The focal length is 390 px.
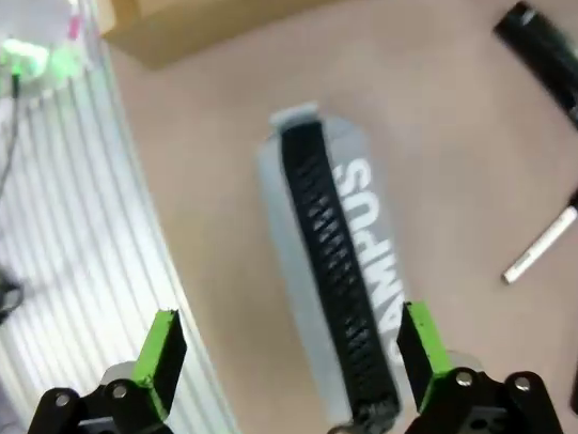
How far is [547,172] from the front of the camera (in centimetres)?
28.2

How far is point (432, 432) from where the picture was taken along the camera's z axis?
7.7cm

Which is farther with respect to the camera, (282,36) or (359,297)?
(282,36)

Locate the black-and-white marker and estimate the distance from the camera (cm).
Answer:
[555, 229], 28.2 cm

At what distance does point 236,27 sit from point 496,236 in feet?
0.893

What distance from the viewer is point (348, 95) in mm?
298

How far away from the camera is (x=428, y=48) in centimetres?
28.7

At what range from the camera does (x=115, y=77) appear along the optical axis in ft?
1.042

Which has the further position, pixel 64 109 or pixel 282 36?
pixel 64 109

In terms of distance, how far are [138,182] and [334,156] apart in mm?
305

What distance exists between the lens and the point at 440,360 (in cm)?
10.1

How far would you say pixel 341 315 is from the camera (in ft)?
0.763

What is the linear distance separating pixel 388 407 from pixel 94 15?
1.915ft

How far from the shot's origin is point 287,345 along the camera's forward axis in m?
0.316

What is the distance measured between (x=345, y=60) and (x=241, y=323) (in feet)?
0.766

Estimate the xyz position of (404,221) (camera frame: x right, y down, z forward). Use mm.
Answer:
(91, 4, 299)

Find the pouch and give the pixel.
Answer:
[327, 263]

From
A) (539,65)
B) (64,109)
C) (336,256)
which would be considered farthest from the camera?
(64,109)

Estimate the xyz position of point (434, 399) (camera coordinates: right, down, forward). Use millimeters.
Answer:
(38, 47, 89)
